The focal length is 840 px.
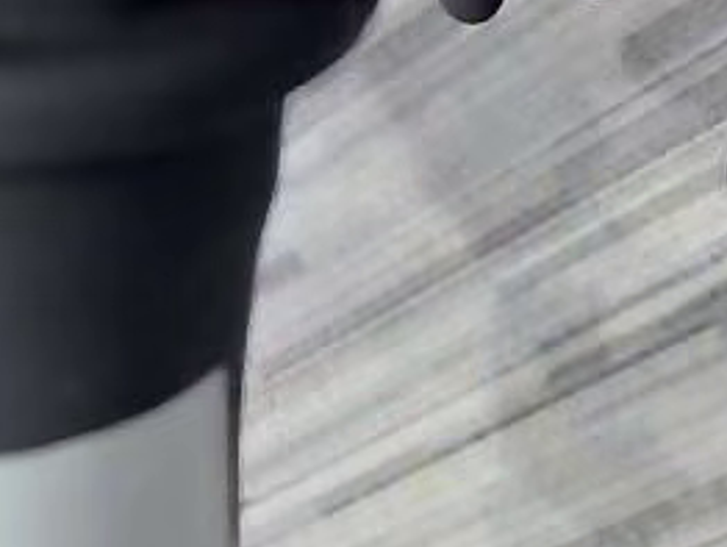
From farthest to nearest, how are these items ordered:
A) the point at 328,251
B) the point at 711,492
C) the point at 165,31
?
the point at 328,251 → the point at 711,492 → the point at 165,31

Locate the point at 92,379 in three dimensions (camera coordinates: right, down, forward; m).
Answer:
(-0.020, 0.007, 0.067)

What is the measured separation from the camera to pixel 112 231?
0.061 meters

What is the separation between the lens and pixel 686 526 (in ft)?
2.165

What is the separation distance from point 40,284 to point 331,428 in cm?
76.2

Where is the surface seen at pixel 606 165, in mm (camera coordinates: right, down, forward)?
(190, -85, 637)

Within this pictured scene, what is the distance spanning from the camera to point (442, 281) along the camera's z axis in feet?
2.389

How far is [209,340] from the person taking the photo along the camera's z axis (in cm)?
7.2

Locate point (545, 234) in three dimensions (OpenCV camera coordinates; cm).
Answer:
(14.8, -3.2, 67.4)

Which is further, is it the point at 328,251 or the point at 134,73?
the point at 328,251

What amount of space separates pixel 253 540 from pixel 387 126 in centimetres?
42.8

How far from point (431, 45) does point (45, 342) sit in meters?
0.664

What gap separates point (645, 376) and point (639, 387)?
0.033 ft

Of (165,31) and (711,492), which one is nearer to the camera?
(165,31)

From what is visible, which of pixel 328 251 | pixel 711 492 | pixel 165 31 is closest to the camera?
pixel 165 31

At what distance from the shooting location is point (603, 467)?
0.685 metres

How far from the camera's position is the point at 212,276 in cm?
6.9

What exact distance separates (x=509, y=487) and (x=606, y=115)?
326 mm

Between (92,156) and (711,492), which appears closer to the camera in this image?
(92,156)

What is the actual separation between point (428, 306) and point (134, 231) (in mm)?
682

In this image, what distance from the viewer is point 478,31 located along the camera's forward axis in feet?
2.200

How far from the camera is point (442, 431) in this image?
75.4cm

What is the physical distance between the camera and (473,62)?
0.677 metres
